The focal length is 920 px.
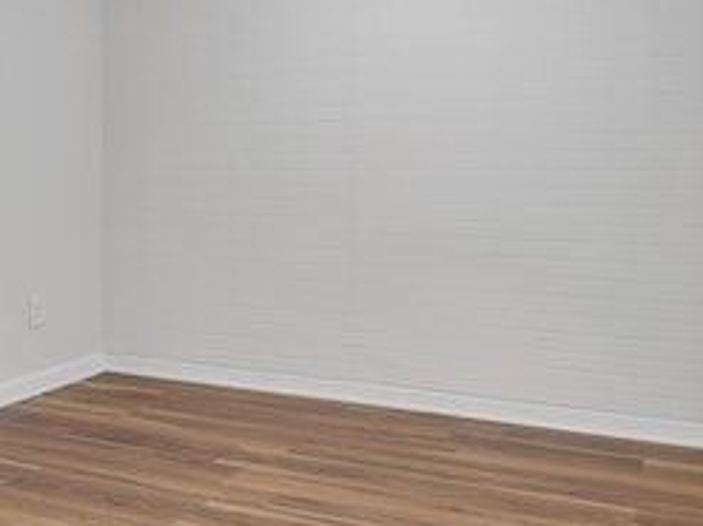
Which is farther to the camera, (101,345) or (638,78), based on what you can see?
(101,345)

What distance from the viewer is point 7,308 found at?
13.0 feet

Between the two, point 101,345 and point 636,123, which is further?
point 101,345

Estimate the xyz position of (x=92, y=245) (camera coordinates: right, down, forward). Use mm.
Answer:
(-1273, -90, 4447)

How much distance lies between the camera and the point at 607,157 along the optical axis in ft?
11.5

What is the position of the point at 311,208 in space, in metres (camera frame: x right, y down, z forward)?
(-0.18, -0.25, 4.05)

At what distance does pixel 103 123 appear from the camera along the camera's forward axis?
175 inches

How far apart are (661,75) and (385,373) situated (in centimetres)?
162

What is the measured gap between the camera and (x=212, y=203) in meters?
4.24

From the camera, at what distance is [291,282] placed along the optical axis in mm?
4125

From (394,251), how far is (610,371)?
94 centimetres

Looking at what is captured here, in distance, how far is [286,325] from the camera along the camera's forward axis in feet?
13.7

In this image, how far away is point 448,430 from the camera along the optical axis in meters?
3.69

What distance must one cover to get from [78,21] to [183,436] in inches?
79.9

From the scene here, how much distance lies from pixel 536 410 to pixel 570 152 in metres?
1.01

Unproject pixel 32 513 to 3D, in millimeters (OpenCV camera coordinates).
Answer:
(-961, 738, 2812)

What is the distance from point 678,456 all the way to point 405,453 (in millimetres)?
940

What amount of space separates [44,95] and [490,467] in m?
2.48

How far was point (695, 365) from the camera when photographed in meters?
3.50

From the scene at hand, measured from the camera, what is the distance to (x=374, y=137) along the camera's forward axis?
3882 mm
